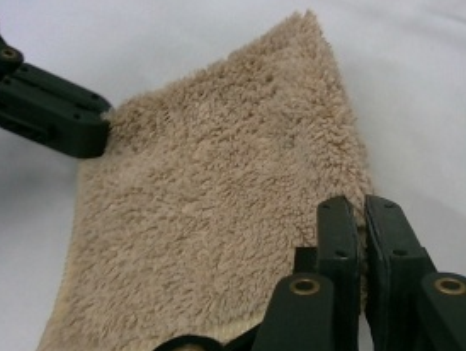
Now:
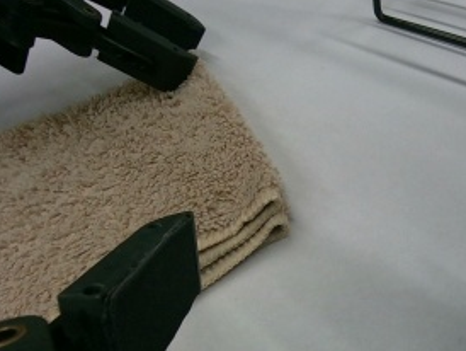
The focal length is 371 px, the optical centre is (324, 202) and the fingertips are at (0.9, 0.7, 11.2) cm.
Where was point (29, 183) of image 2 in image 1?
[137, 180]
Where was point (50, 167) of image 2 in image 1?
[158, 168]
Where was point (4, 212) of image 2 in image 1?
[109, 209]
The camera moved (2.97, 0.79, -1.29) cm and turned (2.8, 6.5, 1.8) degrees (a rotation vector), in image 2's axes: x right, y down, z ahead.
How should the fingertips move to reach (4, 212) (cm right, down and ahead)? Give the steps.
Match in image 1: (109, 209)
Lens distortion: small
Corrected for the turn = (109, 209) rotated by (-2.8, -6.5, -1.8) degrees = (49, 236)
Shift in x = 49 - 4 = 45 px
Pixels from centre = 49 - 324 = -275 px
Depth = (focal length * move right - pixels from centre * move ahead) / shift = (371 * 2.97 - (-275) * (-1.29)) / 45 = (1101.87 - 354.75) / 45 = 747.12 / 45 = 16.6 cm
Right of the camera ~ -14.5 cm
Down from the camera ~ 0.4 cm
From the fingertips = (right, down, depth) - fingertips = (-14.5, 0.4, 16.6) - (0.9, 0.7, 11.2) = (-15.4, -0.3, 5.4) cm
Between the fingers? no
